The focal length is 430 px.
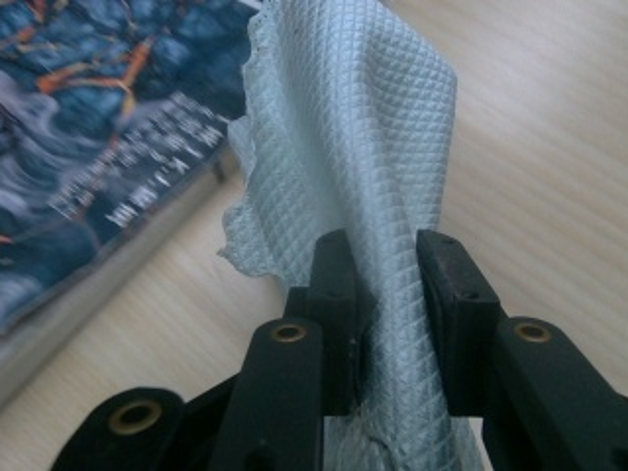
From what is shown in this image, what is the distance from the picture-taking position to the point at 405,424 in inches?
2.95

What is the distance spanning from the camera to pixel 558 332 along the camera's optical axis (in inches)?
2.57

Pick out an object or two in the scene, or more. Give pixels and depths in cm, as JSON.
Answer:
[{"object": "cloth", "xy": [371, 156], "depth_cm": 9.2}]

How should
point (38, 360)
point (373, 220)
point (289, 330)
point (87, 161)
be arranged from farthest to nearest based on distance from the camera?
point (87, 161) → point (38, 360) → point (373, 220) → point (289, 330)

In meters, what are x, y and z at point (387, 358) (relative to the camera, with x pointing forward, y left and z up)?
(0.079, -0.014, -0.023)

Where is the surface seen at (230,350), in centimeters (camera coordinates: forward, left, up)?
(14.0, 2.7, -3.7)

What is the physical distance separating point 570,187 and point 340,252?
134 millimetres

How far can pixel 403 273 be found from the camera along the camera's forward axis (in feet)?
0.278

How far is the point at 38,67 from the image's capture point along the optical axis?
18.0 cm

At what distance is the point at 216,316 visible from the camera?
0.475 feet

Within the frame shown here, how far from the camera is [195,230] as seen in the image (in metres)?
0.159

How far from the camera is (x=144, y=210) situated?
0.497 ft

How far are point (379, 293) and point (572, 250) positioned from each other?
116mm

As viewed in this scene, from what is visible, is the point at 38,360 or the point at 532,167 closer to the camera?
the point at 38,360

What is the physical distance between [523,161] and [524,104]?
33 millimetres

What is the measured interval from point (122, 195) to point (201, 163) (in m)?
0.029

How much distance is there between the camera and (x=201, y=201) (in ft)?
0.536
